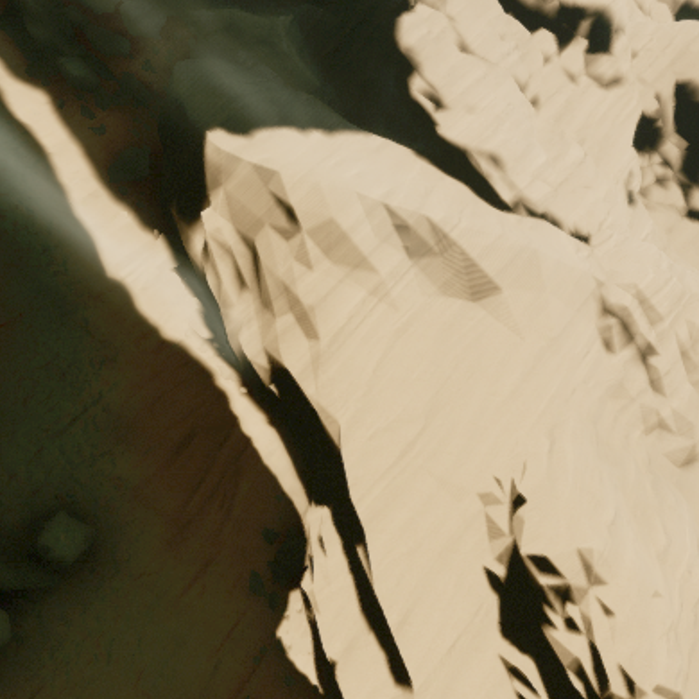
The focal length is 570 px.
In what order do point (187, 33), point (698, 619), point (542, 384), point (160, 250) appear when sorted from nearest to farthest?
1. point (698, 619)
2. point (542, 384)
3. point (160, 250)
4. point (187, 33)

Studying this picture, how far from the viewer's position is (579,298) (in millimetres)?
20787

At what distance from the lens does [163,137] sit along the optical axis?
77.3 ft

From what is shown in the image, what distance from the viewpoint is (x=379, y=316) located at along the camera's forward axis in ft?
66.9

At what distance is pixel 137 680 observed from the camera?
15.1m

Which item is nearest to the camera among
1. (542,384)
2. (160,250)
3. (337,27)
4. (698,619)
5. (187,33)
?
(698,619)

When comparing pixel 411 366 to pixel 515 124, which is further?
pixel 515 124

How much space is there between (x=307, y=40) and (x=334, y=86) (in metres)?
2.47

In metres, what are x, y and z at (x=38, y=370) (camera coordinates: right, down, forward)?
(-9.26, 0.75, 18.01)

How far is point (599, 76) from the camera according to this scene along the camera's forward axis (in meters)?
28.6

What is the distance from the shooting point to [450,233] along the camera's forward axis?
2052 centimetres

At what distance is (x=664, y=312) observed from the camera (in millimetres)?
20324

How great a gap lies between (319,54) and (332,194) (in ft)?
38.6

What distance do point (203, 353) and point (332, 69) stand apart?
1563cm

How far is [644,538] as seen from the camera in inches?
647

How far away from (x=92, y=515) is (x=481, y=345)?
13460 millimetres

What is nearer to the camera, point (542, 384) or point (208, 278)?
point (542, 384)

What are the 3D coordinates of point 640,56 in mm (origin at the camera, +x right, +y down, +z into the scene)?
(14642, -14401, 29641)

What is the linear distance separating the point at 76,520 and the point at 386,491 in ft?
29.0

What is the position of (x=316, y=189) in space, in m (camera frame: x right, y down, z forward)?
(-1.03, -5.27, 20.35)

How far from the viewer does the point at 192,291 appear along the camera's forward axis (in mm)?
24040

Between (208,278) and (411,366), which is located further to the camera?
(208,278)

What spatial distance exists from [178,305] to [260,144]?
682cm
